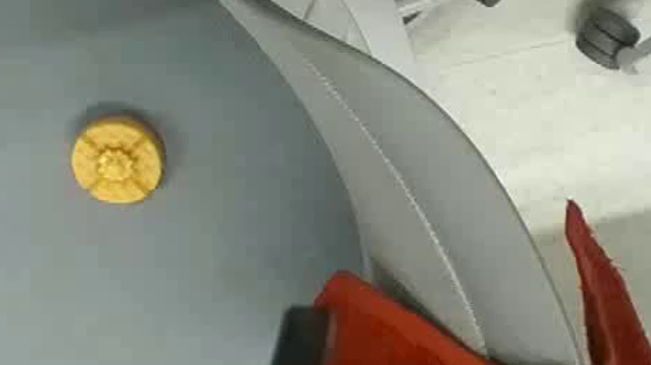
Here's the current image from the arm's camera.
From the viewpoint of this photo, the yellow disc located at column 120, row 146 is 82.8 centimeters away.
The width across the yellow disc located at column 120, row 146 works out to 7.1 centimeters.
